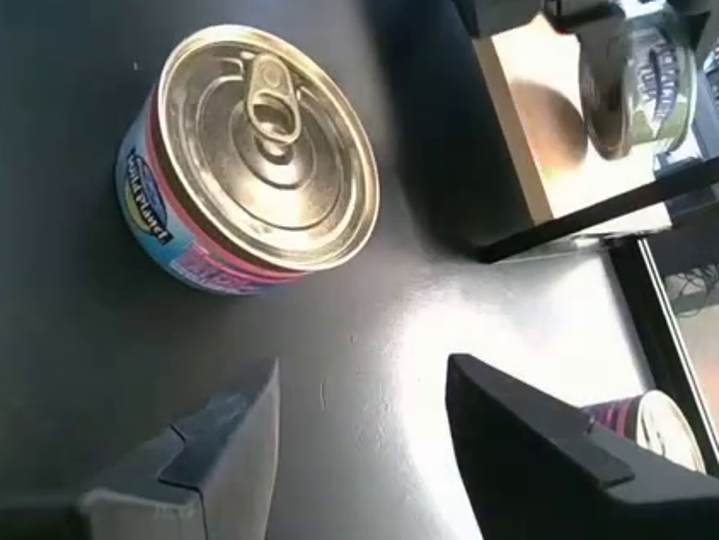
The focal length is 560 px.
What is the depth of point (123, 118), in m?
0.194
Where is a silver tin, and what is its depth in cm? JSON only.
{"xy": [246, 169], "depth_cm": 16.7}
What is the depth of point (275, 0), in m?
0.267
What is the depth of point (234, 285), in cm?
18.7
